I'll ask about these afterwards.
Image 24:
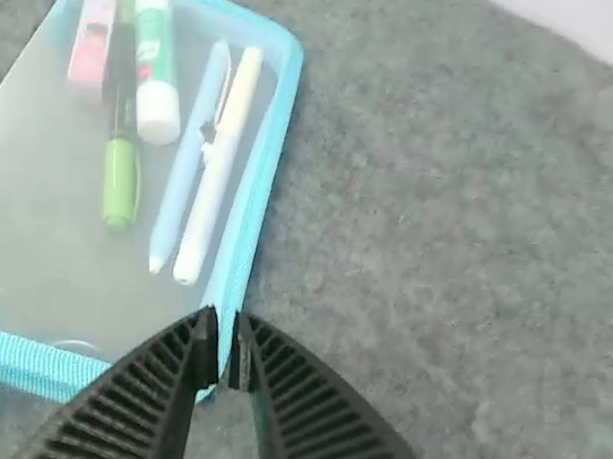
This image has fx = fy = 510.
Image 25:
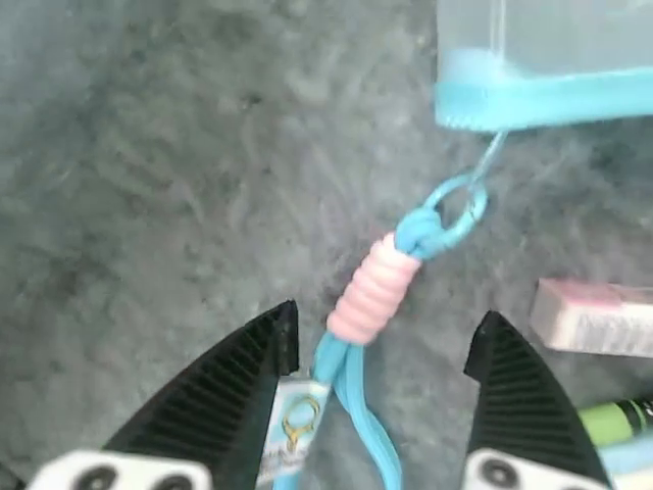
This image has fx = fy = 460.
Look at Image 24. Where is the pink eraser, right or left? Left.
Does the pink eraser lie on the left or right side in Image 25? Right.
